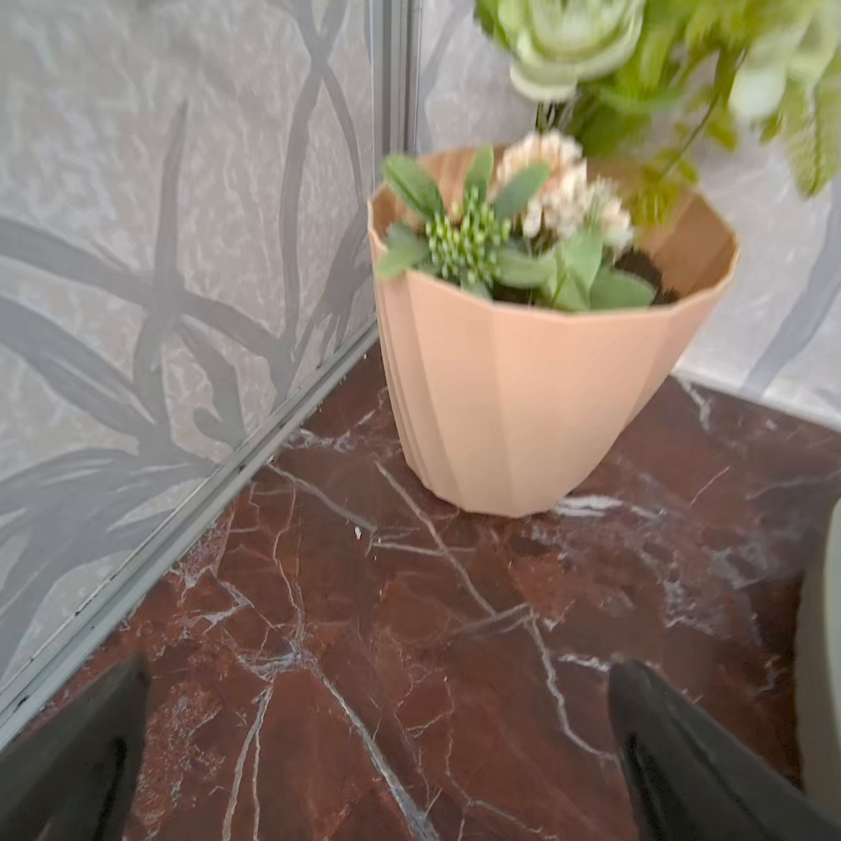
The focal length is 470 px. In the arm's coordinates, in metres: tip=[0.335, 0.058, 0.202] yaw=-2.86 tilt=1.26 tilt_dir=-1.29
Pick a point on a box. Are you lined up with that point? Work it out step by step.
Box: at (839, 525)
Spot straight below the gripper: (373, 826)
Offset right in the image ~ 0.267 m
Offset up in the image ~ 0.118 m
Image right, in the arm's axes = (cos(yaw), sin(yaw)) = (cos(-2.86), sin(-2.86)) = (-0.961, -0.278)
Image up, in the arm's axes = (-sin(yaw), cos(yaw)) = (0.278, -0.961)
Move = offset right * image right + offset up * image up = 0.267 * (-0.961, -0.278) + 0.118 * (0.278, -0.961) = (-0.224, -0.188) m
Target = tip + move = (0.335, 0.058) + (-0.224, -0.188) = (0.111, -0.130) m
Distance to move = sqrt((-0.224)**2 + (-0.188)**2) = 0.292 m
Lined up (within 0.02 m)? 0.292 >= 0.02, so no
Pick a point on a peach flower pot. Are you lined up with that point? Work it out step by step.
Peach flower pot: at (526, 392)
Spot straight below the gripper: (373, 826)
Offset right in the image ~ 0.077 m
Offset up in the image ~ 0.143 m
Image right, in the arm's axes = (cos(yaw), sin(yaw)) = (cos(-2.86), sin(-2.86)) = (-0.961, -0.278)
Image up, in the arm's axes = (-sin(yaw), cos(yaw)) = (0.278, -0.961)
Move = offset right * image right + offset up * image up = 0.077 * (-0.961, -0.278) + 0.143 * (0.278, -0.961) = (-0.034, -0.159) m
Target = tip + move = (0.335, 0.058) + (-0.034, -0.159) = (0.301, -0.101) m
Distance to move = sqrt((-0.034)**2 + (-0.159)**2) = 0.163 m
Lined up (within 0.02 m)? 0.163 >= 0.02, so no
